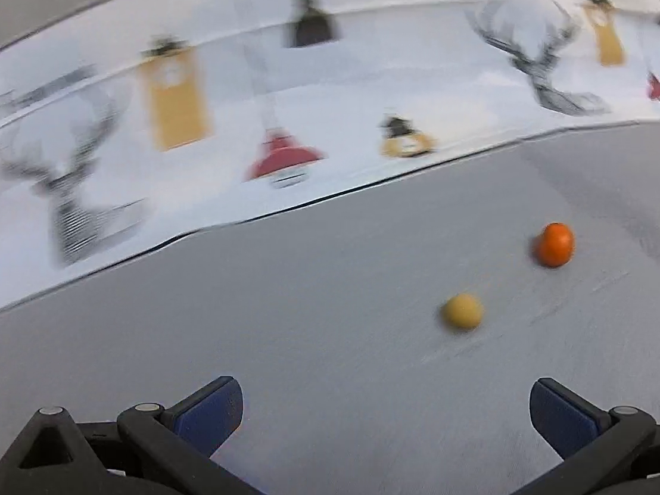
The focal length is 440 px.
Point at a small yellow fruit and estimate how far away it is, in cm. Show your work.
Location: (463, 310)
Edge pixels: (450, 298), (478, 325)
Span in pixels = sqrt((478 - 450)^2 + (325 - 298)^2) = 39 px
Real span: about 2.9 cm
Depth = focal length * real span / span in pixels = 440 * 2.9 / 39 = 32.7 cm
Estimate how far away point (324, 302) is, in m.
0.348
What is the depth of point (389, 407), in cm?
29.2
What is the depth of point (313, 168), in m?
0.454
